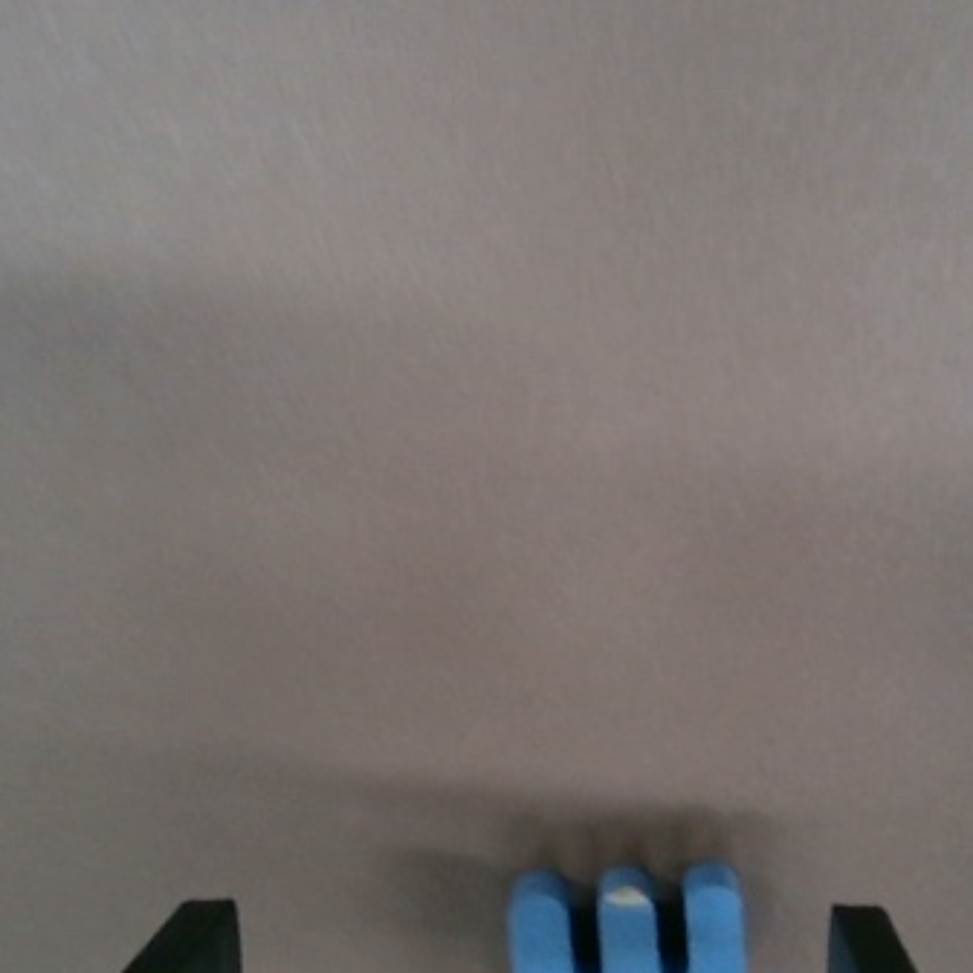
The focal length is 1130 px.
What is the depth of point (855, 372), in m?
0.16
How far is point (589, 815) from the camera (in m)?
0.18
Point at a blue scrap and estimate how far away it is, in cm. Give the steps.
Pixel: (603, 959)
Edges: (509, 954), (746, 940)
Size in the image = √((746 − 509)² + (954 − 940)²) = 237 px
True size ≈ 3.7 cm
Distance = focal length × true size / size in the image = 1130 × 3.7 / 237 = 17.6 cm
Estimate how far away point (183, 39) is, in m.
0.16
